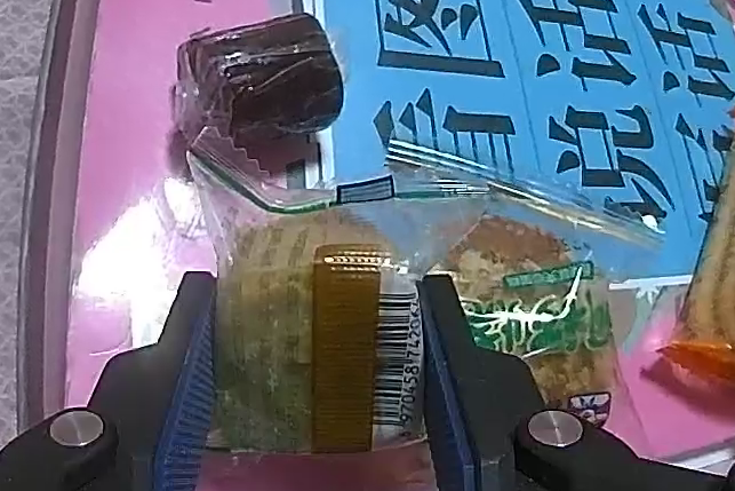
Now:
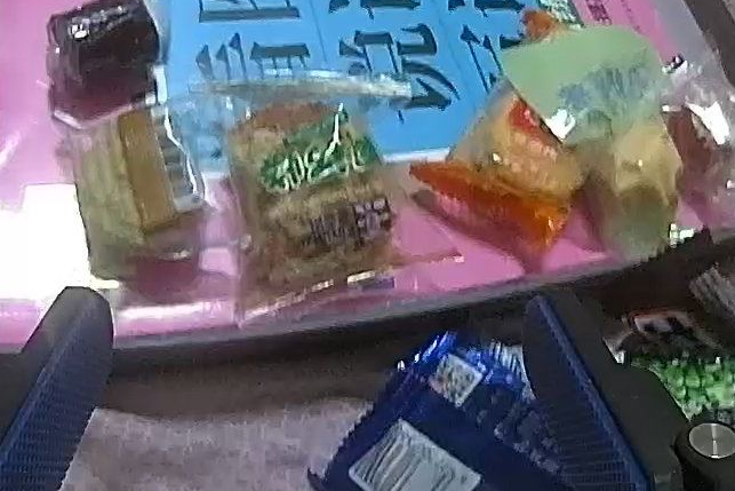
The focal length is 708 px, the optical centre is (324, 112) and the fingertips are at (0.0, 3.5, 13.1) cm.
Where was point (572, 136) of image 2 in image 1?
out of view
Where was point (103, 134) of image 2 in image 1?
[273, 233]
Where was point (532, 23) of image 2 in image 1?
out of view
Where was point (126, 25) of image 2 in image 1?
[302, 73]
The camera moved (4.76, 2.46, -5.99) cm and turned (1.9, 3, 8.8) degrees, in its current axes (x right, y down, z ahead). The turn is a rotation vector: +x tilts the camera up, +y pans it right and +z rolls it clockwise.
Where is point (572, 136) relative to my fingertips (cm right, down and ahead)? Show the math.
Same point in image 1: out of view, so can't triangulate
Depth ≈ 21.7 cm
Right of the camera ≈ 7.9 cm
Down from the camera ≈ 0.8 cm
From the fingertips = (right, down, depth) − fingertips = (7.9, 0.8, 21.7) − (0.0, 3.5, 13.1) = (7.9, -2.7, 8.6) cm
Would closing now pinch that exact spot? no
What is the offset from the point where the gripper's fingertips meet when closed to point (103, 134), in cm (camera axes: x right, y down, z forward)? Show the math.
Same point in image 1: (273, 233)
Lens distortion: small
Corrected for the turn = (273, 233) rotated by (-1.9, -3, -8.8) degrees = (256, 267)
Parallax in x = 256 − 103 = 153 px
Pixels from centre = 256 − 324 = -68 px
Depth = (focal length × move right − pixels from centre × move ahead) / parallax = (708 × 4.76 − (-68) × (-5.99)) / 153 = (3370.08 − 407.32) / 153 = 2962.76 / 153 = 19.4 cm
Right of the camera ≈ -6.2 cm
Down from the camera ≈ 0.6 cm
From the fingertips = (right, down, depth) − fingertips = (-6.2, 0.6, 19.4) − (0.0, 3.5, 13.1) = (-6.2, -2.9, 6.3) cm
Would closing now pinch that exact spot? no
